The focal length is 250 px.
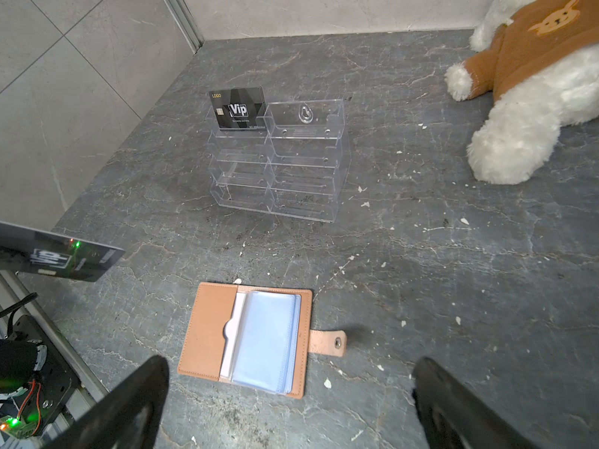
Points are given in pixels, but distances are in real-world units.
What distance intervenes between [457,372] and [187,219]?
1.331ft

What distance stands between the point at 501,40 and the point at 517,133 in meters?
0.153

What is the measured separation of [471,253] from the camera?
0.909 ft

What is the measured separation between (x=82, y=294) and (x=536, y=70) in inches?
26.89

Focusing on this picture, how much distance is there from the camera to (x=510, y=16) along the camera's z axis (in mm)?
323

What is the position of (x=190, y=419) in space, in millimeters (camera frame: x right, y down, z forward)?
(-124, 206, 281)

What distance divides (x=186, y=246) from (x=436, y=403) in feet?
1.256

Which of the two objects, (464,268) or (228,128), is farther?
(228,128)

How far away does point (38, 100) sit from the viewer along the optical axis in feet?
1.711

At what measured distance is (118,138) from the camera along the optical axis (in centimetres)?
66.4

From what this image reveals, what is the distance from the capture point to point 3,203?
518 mm

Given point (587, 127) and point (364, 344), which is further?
point (587, 127)

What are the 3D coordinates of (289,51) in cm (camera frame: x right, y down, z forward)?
(-2.5, -36.1, 55.8)

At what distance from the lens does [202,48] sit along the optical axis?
69.9 cm

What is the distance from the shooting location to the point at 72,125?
58.0 cm

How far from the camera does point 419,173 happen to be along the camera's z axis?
336 mm

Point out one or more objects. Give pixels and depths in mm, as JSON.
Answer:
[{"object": "white slip", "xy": [231, 338], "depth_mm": 299}, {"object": "pale blue sleeves", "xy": [266, 338], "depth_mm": 286}]

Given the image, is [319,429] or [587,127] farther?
[587,127]
